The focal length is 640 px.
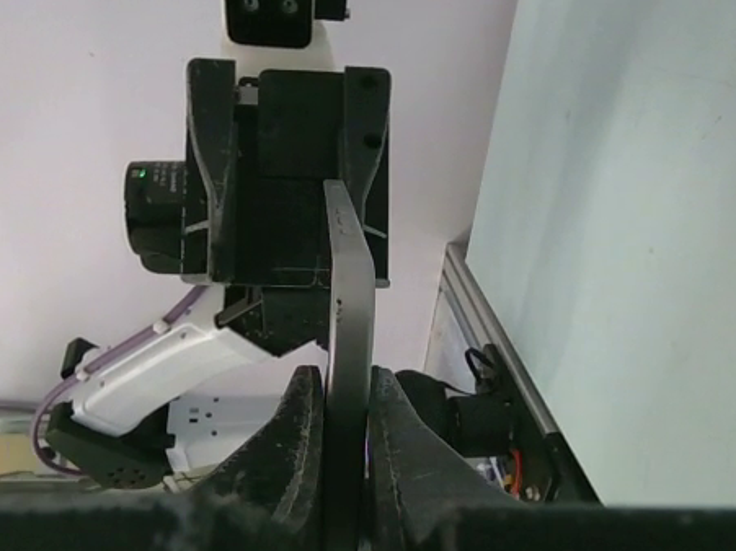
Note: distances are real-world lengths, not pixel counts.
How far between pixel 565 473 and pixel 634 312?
0.530 feet

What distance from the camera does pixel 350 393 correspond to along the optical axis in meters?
0.112

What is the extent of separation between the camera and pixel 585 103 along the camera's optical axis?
1.765ft

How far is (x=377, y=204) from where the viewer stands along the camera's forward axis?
9.91 inches

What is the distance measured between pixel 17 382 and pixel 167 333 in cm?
57.6

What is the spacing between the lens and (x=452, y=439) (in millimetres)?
617

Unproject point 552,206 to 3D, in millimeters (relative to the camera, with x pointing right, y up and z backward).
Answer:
(167, 64, -591)

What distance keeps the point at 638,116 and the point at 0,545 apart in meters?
0.498

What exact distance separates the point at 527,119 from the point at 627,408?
0.311m

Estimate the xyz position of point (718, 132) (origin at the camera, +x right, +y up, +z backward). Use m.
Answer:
(0.207, 0.084, -0.385)

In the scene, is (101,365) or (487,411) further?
(487,411)

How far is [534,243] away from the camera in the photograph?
0.630 metres

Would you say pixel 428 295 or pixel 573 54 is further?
pixel 428 295

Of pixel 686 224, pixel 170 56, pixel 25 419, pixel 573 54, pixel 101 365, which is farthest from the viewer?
pixel 25 419

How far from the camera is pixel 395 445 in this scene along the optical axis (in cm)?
9.3

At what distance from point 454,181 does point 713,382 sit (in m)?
0.502

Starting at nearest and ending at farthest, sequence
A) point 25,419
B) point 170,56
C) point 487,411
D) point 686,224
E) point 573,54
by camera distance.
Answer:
point 686,224
point 573,54
point 487,411
point 170,56
point 25,419

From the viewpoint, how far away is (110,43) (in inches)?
27.24

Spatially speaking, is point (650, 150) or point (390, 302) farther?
point (390, 302)

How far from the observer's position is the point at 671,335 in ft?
1.385

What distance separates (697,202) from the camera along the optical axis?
1.320 feet

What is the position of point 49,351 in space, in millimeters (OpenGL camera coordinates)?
(-449, -106, -891)

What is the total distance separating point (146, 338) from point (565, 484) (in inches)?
14.30
